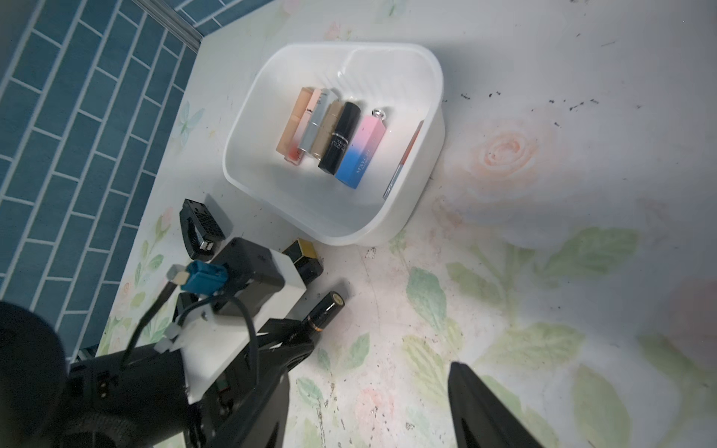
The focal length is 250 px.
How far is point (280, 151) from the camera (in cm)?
32.8
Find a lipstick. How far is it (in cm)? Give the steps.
Pixel: (349, 117)
Opposite edges: (326, 171), (355, 104)
Size in pixels = sqrt((355 - 326)^2 + (171 - 104)^2) = 73 px
Physical size: about 7.7 cm
Depth = focal length * physical size / size in pixels = 250 * 7.7 / 73 = 26.4 cm
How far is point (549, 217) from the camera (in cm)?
18.5
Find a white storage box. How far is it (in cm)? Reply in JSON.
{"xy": [389, 77], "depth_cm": 24.5}
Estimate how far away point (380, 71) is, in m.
0.245
